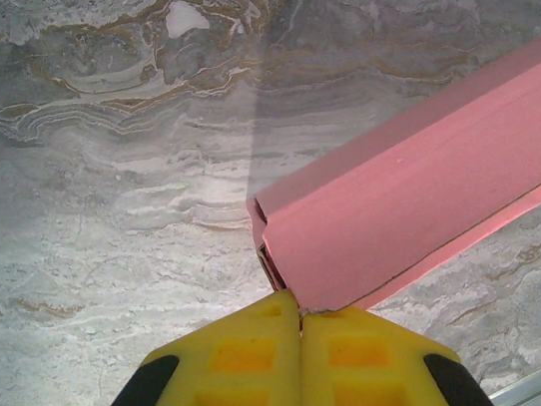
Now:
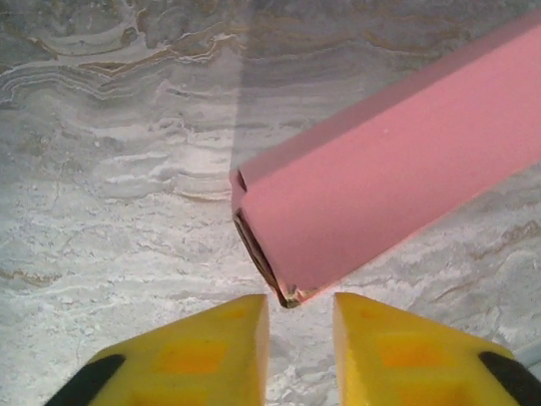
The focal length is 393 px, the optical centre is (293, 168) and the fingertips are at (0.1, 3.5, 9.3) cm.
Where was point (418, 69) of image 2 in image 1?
[429, 94]
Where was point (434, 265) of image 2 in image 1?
[451, 287]
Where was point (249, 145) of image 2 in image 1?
[264, 174]
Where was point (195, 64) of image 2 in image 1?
[211, 97]
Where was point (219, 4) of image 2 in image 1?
[233, 39]
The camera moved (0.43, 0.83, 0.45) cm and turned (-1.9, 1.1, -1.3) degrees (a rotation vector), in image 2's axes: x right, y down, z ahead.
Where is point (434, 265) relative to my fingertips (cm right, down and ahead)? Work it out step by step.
In image 1: (451, 287)
Lens distortion: small, but the point shifts too little to triangulate reliably
Estimated depth ~ 25.2 cm
Right of the camera = (x - centre x) * depth / focal length = (434 - 293) * 25.2 / 393 = 9.0 cm
Down from the camera = (y - centre y) * depth / focal length = (265 - 168) * 25.2 / 393 = 6.2 cm
Offset = (right, down, depth) - fingertips = (9.0, 6.2, 25.2) - (0.1, 3.5, 9.3) = (8.9, 2.7, 15.9) cm
Would the fingertips close on that exact spot? no
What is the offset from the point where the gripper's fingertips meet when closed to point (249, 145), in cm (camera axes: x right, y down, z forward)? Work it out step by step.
In image 1: (264, 174)
Lens distortion: small
Corrected for the turn = (264, 174) rotated by (1.9, -1.1, 1.3) degrees = (256, 160)
Disparity in y = 160 - 145 = 15 px
Pixels from centre = 160 - 168 = -8 px
Depth = (focal length * move down - pixels from centre * move ahead) / disparity = (393 * 0.83 - (-8) * 0.45) / 15 = (326.19 - (-3.6)) / 15 = 329.79 / 15 = 22.0 cm
Right of the camera = (x - centre x) * depth / focal length = (249 - 293) * 22.0 / 393 = -2.5 cm
Down from the camera = (y - centre y) * depth / focal length = (145 - 168) * 22.0 / 393 = -1.3 cm
Offset = (right, down, depth) - fingertips = (-2.5, -1.3, 22.0) - (0.1, 3.5, 9.3) = (-2.6, -4.8, 12.7) cm
Would the fingertips close on that exact spot? no
